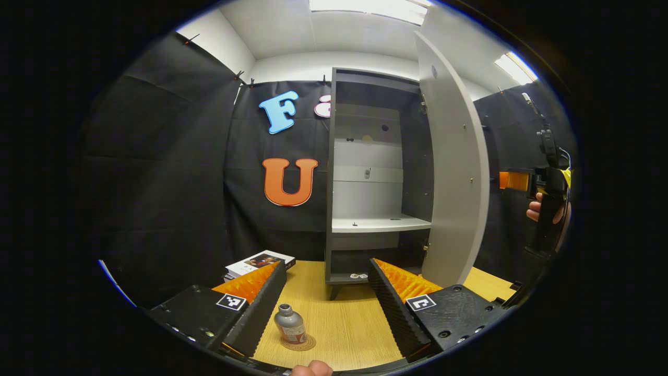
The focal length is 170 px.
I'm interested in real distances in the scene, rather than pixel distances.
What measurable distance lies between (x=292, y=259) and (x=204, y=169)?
0.66m

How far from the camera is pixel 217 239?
70.1 centimetres

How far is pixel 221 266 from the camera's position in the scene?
0.69m

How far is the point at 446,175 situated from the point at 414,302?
457mm

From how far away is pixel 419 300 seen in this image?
0.07 metres

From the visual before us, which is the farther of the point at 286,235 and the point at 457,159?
the point at 286,235

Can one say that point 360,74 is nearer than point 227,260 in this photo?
Yes

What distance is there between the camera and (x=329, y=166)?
1.480 feet

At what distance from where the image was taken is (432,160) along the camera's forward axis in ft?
1.56

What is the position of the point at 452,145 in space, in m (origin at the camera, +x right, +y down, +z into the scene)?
(0.337, -0.142, 0.367)

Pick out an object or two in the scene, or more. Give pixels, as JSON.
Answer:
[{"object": "bottle", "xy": [289, 324]}, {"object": "coaster", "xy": [302, 343]}, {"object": "tabletop", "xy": [344, 323]}]

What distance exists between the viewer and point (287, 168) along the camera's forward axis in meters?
0.86

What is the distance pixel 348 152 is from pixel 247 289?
2.300 ft

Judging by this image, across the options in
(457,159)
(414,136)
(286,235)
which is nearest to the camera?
(457,159)

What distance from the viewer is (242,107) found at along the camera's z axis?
2.783 ft

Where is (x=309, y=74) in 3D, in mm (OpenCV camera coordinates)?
(-179, -997, 981)

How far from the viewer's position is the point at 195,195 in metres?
0.61

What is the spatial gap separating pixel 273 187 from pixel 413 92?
0.82 m
